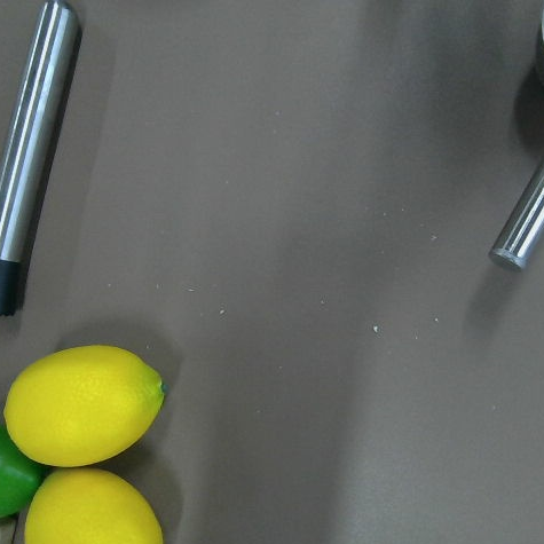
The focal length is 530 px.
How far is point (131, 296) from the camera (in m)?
0.34
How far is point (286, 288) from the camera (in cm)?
33.3
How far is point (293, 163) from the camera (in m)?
0.34
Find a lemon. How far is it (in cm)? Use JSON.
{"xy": [81, 403], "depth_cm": 28.6}
